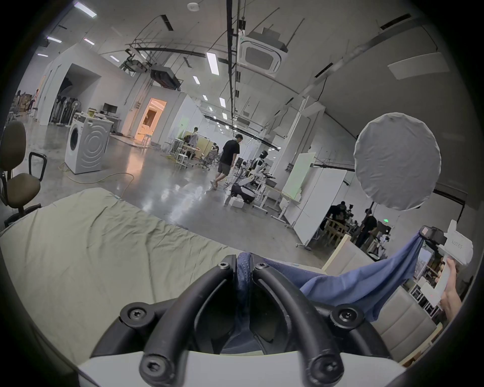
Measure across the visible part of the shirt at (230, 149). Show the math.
Physical size ~ 70.9 cm
Endpoints: (226, 164), (234, 139)
Size in the image = sqrt((234 - 226)**2 + (164 - 139)**2) = 26 px
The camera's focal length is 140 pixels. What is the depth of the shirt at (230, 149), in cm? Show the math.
Distance = focal length * physical size / size in the image = 140 * 70.9 / 26 = 381.8 cm
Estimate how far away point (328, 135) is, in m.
5.811
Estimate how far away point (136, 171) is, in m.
2.555
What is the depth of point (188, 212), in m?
2.164
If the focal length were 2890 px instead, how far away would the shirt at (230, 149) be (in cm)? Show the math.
Distance = focal length * physical size / size in the image = 2890 * 70.9 / 26 = 7880.8 cm
